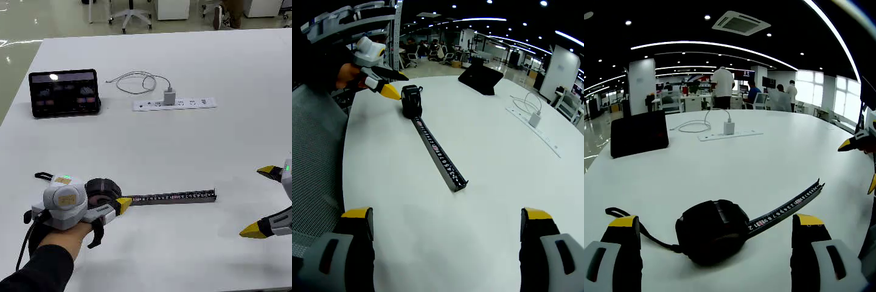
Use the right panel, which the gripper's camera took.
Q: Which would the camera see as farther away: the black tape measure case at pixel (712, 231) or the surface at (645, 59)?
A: the surface at (645, 59)
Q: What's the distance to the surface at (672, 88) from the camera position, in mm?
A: ~4911 mm
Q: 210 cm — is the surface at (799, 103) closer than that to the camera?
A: no
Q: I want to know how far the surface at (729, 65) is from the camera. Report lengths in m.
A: ~6.184 m
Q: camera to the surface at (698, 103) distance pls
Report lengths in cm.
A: ~316.7 cm
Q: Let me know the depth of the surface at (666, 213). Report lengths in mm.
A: ~183 mm
